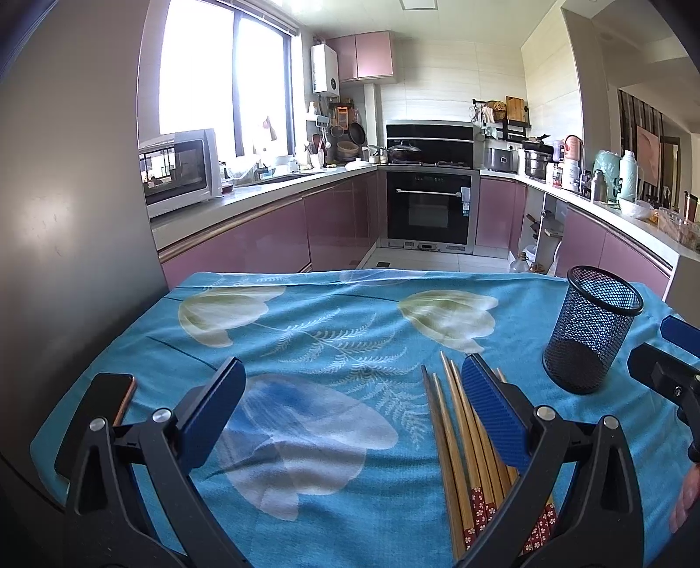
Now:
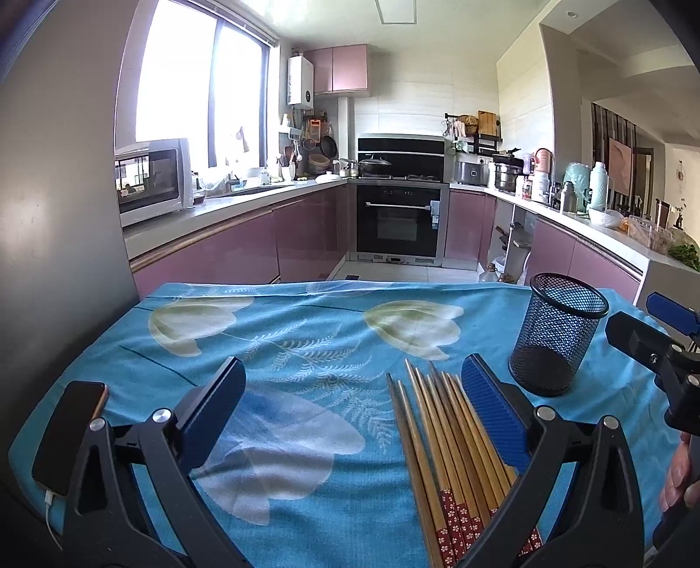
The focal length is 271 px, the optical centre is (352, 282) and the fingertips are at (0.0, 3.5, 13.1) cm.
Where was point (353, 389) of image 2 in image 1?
[388, 382]
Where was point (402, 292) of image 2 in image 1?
[437, 281]
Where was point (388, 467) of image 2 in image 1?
[420, 463]
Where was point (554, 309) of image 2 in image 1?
[589, 303]
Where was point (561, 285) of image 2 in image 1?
[597, 279]
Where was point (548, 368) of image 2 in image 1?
[581, 364]
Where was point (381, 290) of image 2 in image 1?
[415, 279]
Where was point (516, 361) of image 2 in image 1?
[550, 356]
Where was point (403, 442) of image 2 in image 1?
[437, 437]
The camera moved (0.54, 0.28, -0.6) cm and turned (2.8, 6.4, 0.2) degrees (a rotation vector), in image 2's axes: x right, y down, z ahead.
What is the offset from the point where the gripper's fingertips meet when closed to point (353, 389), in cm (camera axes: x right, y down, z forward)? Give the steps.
Match in image 1: (388, 382)
Lens distortion: small
Corrected for the turn = (388, 382) rotated by (-2.8, -6.4, -0.2) degrees = (358, 396)
Parallax in y = 396 - 389 = 7 px, too small to triangulate
Depth by eye ≈ 23.1 cm
Right of the camera ≈ 0.1 cm
Down from the camera ≈ 9.7 cm
From the fingertips = (right, down, depth) - fingertips = (0.1, 9.7, 23.1) - (0.0, 3.5, 13.1) = (0.1, 6.2, 10.0) cm
Between the fingers? no
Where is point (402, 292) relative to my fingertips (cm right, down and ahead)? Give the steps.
Match in image 1: (437, 281)
Lens distortion: small
Corrected for the turn = (437, 281) rotated by (-2.8, -6.4, -0.2) degrees = (405, 294)
Parallax in x = 405 - 402 = 3 px, too small to triangulate
Depth by eye ≈ 38.7 cm
Right of the camera = (x - centre x) · depth / focal length = (402 - 352) · 38.7 / 271 = 7.1 cm
Down from the camera = (y - centre y) · depth / focal length = (292 - 282) · 38.7 / 271 = 1.4 cm
From the fingertips = (right, down, depth) - fingertips = (7.1, 1.4, 38.7) - (0.0, 3.5, 13.1) = (7.1, -2.1, 25.6) cm
Between the fingers? no
